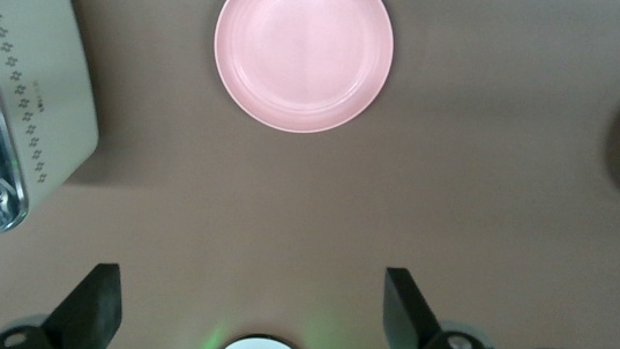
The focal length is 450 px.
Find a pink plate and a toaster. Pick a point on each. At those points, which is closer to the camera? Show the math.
Pink plate: at (305, 37), depth ≈ 51.5 cm
Toaster: at (2, 114), depth ≈ 38.9 cm
Comparison: 38.9 < 51.5
Closer to the camera: toaster
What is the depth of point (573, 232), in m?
0.584
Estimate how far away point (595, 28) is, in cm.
48.8
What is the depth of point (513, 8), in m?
0.487
